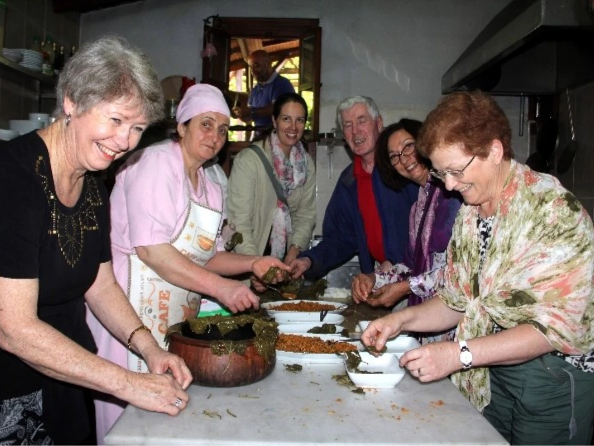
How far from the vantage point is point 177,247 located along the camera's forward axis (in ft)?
7.72

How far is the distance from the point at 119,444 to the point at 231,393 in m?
0.37

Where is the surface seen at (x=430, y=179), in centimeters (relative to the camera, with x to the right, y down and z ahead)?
(66, -21, 280)

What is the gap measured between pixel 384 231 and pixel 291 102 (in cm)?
123

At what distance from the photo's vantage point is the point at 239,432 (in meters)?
1.37

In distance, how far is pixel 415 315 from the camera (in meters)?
2.05

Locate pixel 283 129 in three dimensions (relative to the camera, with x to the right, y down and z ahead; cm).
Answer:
(-9, -66, 402)

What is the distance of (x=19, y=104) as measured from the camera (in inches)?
177

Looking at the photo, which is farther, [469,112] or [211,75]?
[211,75]

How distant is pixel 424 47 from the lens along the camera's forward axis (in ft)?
18.0

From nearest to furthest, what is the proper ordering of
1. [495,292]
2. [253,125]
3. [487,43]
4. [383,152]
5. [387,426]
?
[387,426] → [495,292] → [383,152] → [487,43] → [253,125]

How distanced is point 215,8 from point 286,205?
8.44 feet

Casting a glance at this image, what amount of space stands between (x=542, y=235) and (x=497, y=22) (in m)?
2.61

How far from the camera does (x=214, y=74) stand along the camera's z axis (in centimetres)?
535

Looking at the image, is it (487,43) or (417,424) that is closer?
(417,424)

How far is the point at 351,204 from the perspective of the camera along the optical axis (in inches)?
144

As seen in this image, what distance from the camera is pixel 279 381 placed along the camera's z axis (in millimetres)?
1734

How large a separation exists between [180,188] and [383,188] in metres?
1.41

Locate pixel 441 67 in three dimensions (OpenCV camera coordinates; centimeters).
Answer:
(140, -150, 549)

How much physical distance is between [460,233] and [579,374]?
0.59 meters

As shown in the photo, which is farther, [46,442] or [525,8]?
[525,8]

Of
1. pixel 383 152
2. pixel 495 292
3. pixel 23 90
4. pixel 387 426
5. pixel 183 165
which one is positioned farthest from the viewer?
pixel 23 90

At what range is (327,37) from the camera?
5.53 metres
